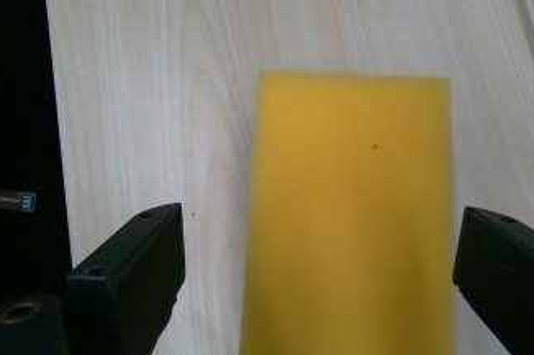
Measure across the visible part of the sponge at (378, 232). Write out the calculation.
Real size ≈ 6.8 cm
Endpoints: (249, 232), (451, 232)
Size in pixels = 451 - 249 = 202 px
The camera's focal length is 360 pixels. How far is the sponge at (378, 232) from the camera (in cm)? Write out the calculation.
Depth = focal length * real size / size in pixels = 360 * 6.8 / 202 = 12.1 cm
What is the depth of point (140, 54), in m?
0.166
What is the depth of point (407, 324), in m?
0.114
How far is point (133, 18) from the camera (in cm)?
16.9
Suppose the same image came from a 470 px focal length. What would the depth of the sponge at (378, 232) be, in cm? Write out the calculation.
Depth = focal length * real size / size in pixels = 470 * 6.8 / 202 = 15.8 cm
